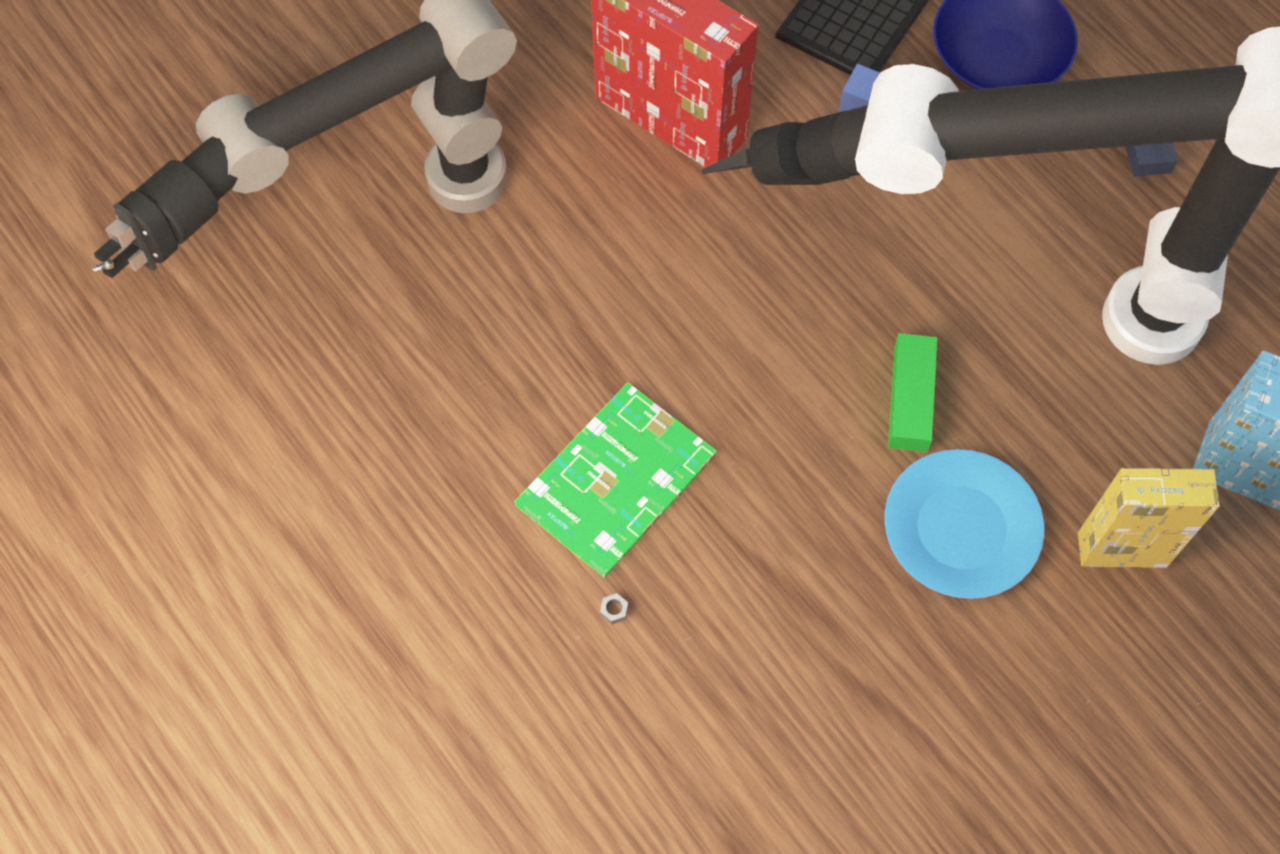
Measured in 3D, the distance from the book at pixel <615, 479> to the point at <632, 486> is 2 cm.
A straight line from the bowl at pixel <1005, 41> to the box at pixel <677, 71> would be 44 cm long.
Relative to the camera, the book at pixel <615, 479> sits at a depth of 174 cm.
